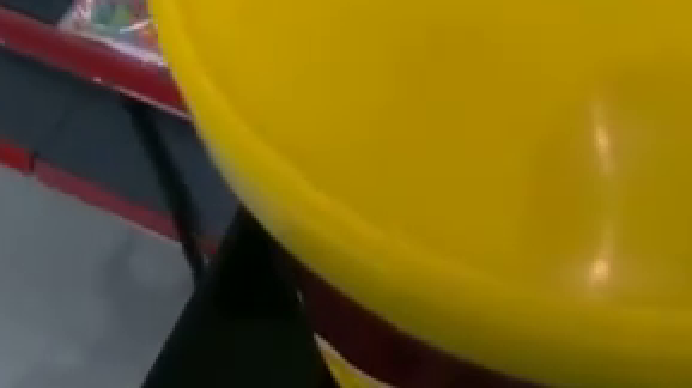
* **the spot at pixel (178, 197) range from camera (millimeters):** 1160
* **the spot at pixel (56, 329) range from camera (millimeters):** 1244
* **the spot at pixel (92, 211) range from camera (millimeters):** 1290
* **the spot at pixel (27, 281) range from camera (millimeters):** 1274
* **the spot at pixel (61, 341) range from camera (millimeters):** 1237
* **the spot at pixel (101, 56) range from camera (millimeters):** 804
